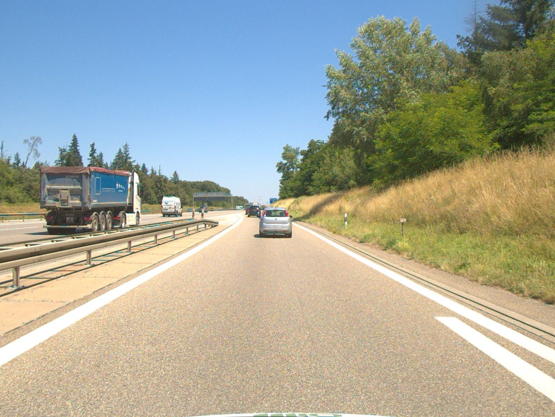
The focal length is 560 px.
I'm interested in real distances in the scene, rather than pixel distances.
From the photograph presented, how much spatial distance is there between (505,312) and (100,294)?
21.4ft

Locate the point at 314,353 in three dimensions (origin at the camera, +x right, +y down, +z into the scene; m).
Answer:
(0.39, 1.45, 5.89)

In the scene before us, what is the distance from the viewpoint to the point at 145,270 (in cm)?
1301

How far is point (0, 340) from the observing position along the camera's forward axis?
20.2 feet

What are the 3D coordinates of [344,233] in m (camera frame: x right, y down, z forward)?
(3.66, 1.28, 30.42)

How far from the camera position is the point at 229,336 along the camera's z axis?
6539mm

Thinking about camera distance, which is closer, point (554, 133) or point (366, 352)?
point (366, 352)

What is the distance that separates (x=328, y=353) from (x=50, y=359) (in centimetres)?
280

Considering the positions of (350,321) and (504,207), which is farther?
(504,207)

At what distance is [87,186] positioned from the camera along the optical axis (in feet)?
90.5

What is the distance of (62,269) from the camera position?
1297 centimetres

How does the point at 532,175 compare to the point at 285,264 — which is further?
the point at 532,175

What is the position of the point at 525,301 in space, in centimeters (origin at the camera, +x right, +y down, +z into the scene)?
(397, 141, 903)

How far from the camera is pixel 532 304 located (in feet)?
29.1

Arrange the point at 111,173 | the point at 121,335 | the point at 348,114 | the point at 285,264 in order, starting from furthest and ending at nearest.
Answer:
the point at 348,114, the point at 111,173, the point at 285,264, the point at 121,335

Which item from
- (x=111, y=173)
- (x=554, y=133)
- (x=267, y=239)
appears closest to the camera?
(x=267, y=239)

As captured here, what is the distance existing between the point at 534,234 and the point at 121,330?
961 centimetres

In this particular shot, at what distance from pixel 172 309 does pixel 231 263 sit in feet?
21.5

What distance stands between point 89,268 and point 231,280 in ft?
13.0

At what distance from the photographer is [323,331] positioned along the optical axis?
6.93m

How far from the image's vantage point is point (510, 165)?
20.1 m

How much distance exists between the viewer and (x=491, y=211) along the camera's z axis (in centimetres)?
1605

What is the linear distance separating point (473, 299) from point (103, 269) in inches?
329
